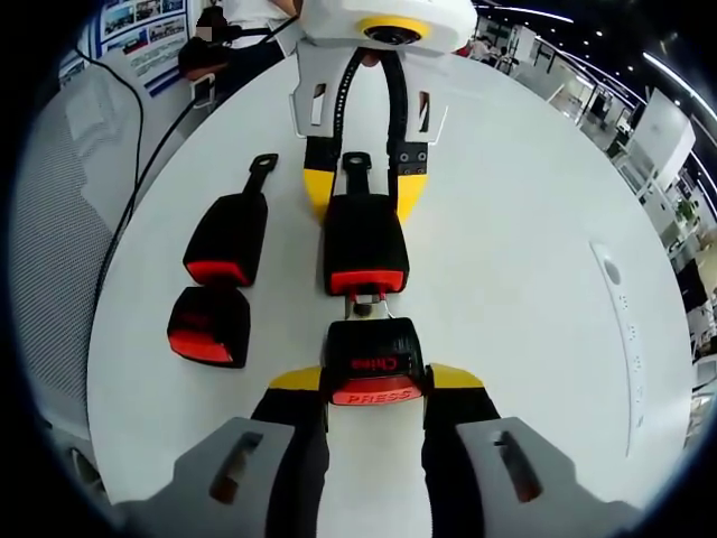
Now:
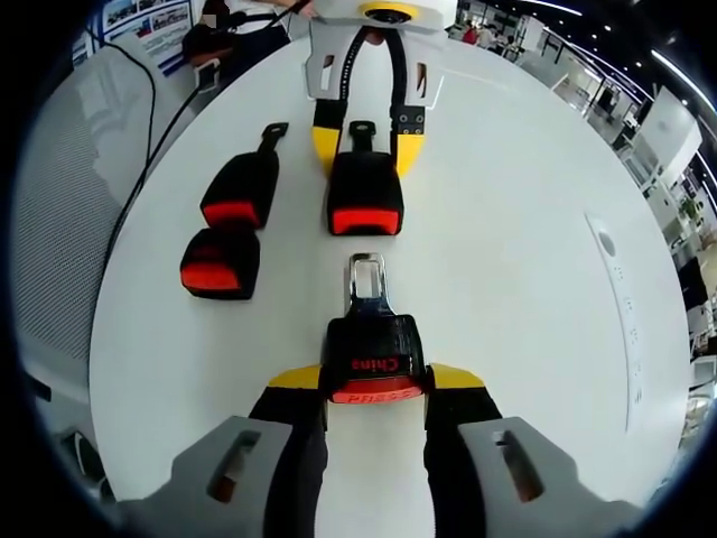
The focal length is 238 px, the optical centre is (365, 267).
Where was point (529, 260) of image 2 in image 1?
[536, 305]
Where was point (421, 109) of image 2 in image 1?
[424, 145]
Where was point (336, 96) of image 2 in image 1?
[329, 133]
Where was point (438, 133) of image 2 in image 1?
[440, 161]
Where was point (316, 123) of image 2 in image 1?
[308, 165]
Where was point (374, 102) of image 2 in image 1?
[368, 131]
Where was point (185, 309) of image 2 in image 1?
[177, 370]
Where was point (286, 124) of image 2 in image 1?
[275, 156]
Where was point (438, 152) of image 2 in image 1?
[441, 187]
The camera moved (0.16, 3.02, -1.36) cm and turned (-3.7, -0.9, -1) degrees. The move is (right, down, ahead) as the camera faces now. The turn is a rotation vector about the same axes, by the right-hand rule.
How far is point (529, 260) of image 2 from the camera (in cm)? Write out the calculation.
Same point in image 1: (536, 305)
Lens distortion: too large to triangulate
Depth by eye ~ 17.4 cm
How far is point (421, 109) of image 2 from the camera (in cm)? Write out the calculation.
Same point in image 1: (424, 145)
Lens distortion: too large to triangulate
Depth by eye ~ 14.5 cm
